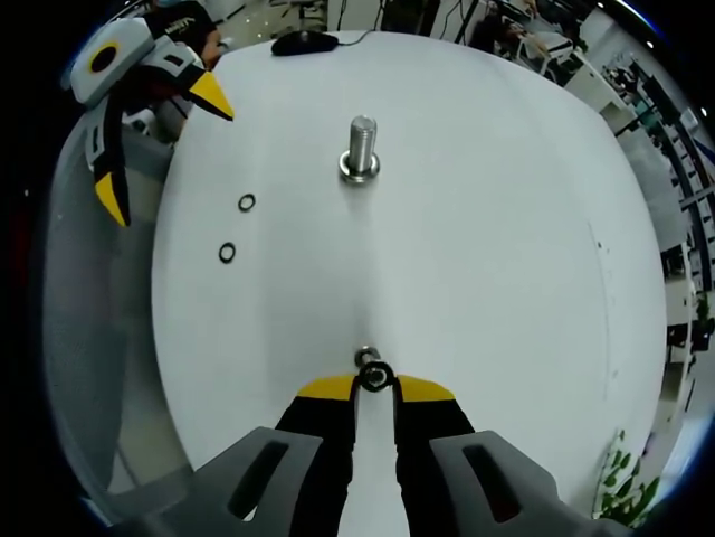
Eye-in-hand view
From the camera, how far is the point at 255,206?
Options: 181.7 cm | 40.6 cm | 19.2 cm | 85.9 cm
19.2 cm
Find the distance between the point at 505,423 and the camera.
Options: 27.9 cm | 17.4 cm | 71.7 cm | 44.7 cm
17.4 cm
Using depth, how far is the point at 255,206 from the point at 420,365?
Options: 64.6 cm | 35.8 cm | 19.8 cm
19.8 cm
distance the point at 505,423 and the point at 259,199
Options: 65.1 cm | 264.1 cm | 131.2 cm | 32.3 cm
32.3 cm
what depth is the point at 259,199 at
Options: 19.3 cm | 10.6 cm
19.3 cm
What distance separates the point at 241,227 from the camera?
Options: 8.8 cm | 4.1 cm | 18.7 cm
18.7 cm
